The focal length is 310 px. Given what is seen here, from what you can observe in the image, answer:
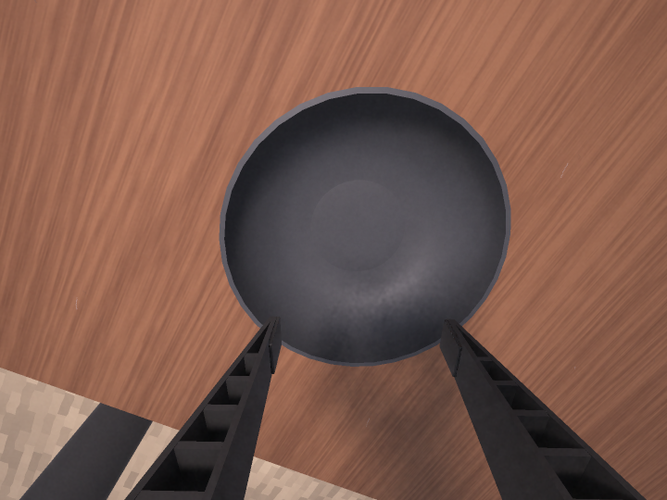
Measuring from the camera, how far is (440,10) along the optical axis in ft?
0.620

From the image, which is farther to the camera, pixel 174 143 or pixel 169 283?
pixel 169 283

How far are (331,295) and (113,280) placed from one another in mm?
167

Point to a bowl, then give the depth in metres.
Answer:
[365,225], 0.228 metres

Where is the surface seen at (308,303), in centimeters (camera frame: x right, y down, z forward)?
(-1.8, 4.0, 23.3)

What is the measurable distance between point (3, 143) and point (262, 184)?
17.3cm

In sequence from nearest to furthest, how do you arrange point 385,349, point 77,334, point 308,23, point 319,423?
point 308,23
point 385,349
point 77,334
point 319,423

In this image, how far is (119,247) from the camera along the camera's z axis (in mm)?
230

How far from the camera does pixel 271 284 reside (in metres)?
0.220

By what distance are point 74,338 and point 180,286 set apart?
10.2 centimetres

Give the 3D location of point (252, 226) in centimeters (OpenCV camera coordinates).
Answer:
(-5.3, -1.6, 20.5)

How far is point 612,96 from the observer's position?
209 mm

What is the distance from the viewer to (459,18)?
7.51 inches

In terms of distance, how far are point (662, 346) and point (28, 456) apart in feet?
6.782

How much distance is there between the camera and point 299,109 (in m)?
0.159

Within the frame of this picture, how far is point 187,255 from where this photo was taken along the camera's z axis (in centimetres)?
23.4

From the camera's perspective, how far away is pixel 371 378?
28.0 cm

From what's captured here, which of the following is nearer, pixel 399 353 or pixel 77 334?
pixel 399 353
